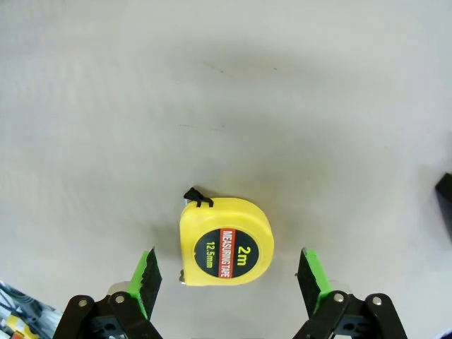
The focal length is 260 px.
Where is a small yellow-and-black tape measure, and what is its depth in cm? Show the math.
Position in the image: (226, 250)
Opposite edges: (181, 237), (272, 237)
Size in pixels = 272 − 181 = 91 px
Actual size ≈ 5.4 cm
Depth = focal length × actual size ÷ size in pixels = 260 × 5.4 ÷ 91 = 15.4 cm
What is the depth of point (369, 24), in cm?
11.7
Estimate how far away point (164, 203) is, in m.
0.16
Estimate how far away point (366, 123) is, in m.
0.14
